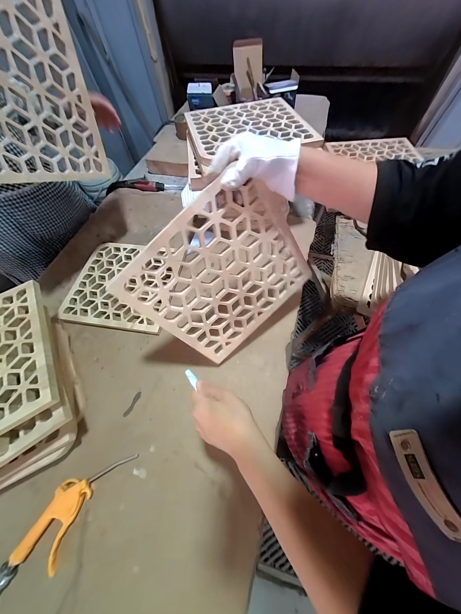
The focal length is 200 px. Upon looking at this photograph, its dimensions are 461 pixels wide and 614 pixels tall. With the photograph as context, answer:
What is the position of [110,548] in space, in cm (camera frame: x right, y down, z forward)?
(-20.9, 42.0, 34.7)

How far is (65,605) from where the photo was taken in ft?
1.030

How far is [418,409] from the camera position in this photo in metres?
0.143

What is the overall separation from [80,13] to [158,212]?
1.879 meters

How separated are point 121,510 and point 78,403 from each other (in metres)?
0.228

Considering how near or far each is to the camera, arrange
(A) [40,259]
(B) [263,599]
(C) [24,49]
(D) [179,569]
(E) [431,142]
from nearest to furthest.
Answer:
(D) [179,569], (C) [24,49], (A) [40,259], (B) [263,599], (E) [431,142]

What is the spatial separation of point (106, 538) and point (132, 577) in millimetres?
71

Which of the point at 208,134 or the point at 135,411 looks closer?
the point at 135,411

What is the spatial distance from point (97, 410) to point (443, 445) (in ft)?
1.832

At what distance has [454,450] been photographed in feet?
0.388

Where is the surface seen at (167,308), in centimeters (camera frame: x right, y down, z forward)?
(-11.2, 0.2, 35.7)

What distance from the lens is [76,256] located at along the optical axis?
68.0 cm

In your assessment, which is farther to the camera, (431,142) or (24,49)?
(431,142)

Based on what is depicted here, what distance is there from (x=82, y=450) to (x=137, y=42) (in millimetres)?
2363

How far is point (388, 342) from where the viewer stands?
0.615 feet

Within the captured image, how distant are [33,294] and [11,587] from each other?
1.662 feet

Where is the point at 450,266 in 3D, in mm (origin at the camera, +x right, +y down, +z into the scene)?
(194, -35, 176)

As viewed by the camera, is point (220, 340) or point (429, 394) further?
point (220, 340)

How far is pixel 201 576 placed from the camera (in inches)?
12.35

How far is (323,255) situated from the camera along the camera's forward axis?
1.530 meters

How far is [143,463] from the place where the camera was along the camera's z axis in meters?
0.401

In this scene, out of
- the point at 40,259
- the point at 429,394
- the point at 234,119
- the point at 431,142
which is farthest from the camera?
the point at 431,142

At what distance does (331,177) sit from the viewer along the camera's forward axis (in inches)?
11.60
